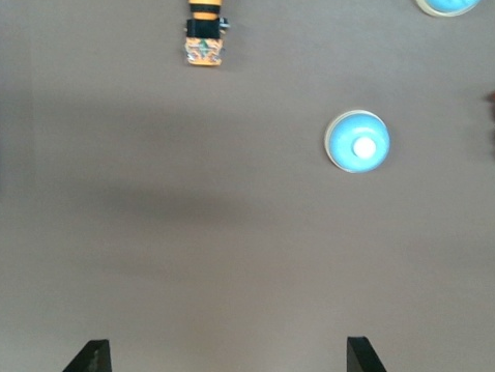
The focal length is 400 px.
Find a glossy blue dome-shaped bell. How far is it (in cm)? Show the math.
Position in the image: (357, 140)
Edges: (328, 156), (385, 128)
Span in pixels = sqrt((385 - 328)^2 + (156 - 128)^2) = 64 px
Actual span ≈ 6.0 cm
Distance = focal length * actual span / span in pixels = 400 * 6.0 / 64 = 37.5 cm
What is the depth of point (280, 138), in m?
0.421
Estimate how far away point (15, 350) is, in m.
0.512
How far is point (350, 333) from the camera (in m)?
0.494
